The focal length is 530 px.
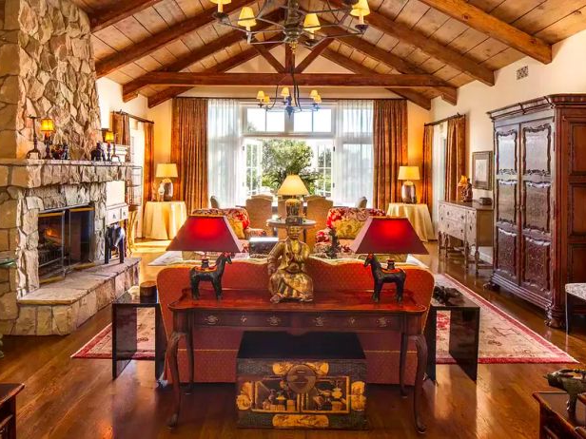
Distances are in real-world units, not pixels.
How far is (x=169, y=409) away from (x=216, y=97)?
27.6 feet

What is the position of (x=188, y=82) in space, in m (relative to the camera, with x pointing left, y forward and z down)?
(1.71, 8.66, -2.26)

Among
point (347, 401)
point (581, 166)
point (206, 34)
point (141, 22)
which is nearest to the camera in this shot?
point (347, 401)

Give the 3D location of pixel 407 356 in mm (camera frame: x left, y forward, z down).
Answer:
(-684, 3149, 820)

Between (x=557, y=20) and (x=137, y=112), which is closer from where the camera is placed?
(x=557, y=20)

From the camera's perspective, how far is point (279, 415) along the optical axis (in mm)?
2687

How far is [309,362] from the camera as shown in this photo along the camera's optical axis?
8.66 feet

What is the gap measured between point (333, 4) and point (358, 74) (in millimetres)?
1745

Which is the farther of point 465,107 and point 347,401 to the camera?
point 465,107

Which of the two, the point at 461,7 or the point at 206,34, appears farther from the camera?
the point at 206,34

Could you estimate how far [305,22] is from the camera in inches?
163

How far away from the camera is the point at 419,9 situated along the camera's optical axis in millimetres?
6580

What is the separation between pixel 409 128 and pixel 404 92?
0.72m

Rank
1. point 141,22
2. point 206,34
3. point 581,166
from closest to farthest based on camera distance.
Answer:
point 581,166, point 141,22, point 206,34

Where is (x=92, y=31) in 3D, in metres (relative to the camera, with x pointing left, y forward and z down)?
(2.24, 5.89, -2.10)

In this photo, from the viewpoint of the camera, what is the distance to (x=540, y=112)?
4.75 metres

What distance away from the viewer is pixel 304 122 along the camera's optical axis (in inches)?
417

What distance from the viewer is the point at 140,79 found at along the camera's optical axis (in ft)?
28.3

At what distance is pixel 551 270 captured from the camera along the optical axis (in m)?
4.64

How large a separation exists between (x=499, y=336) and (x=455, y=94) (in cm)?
581

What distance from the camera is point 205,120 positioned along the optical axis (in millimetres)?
10455

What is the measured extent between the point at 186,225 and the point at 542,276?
348 cm

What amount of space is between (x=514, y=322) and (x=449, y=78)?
5.18 metres
